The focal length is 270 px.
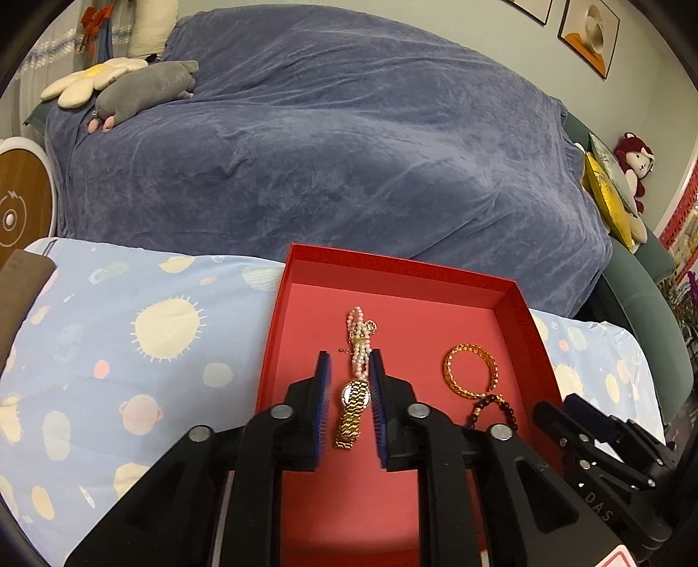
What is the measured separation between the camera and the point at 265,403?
15.3 centimetres

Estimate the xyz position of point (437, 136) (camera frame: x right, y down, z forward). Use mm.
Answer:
(293, -529, 769)

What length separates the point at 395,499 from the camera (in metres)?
0.15

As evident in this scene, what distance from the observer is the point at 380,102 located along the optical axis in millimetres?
770

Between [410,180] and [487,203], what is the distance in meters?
0.23

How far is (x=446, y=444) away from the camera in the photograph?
6.2 cm

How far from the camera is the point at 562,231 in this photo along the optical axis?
688 millimetres

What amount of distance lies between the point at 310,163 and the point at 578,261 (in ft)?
3.18

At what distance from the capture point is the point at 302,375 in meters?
0.20

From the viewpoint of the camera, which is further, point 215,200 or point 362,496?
point 215,200

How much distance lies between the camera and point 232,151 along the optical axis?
0.55m

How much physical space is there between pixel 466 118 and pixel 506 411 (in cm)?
104.6

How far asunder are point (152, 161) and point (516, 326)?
84.9 cm

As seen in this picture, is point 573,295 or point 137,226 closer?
point 137,226

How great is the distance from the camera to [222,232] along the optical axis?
0.66 m

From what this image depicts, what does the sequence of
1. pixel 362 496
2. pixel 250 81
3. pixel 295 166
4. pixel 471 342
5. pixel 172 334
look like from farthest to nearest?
1. pixel 250 81
2. pixel 295 166
3. pixel 471 342
4. pixel 172 334
5. pixel 362 496

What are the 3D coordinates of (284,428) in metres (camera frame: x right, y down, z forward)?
(-0.019, 0.039, 0.070)
